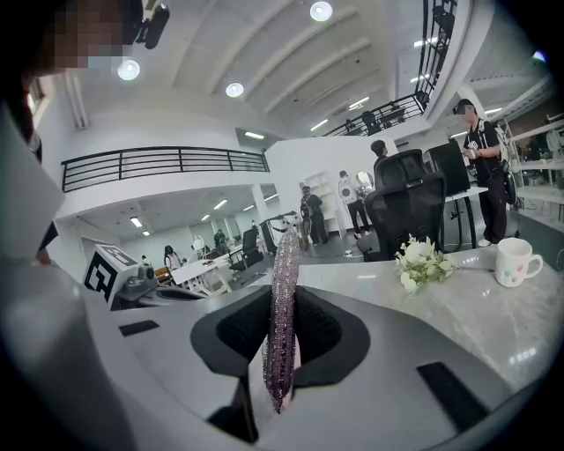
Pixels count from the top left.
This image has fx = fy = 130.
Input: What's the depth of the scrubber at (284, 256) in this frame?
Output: approx. 0.11 metres
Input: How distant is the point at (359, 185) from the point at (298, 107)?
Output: approx. 4.23 metres
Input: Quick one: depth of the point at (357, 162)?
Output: approx. 3.01 metres
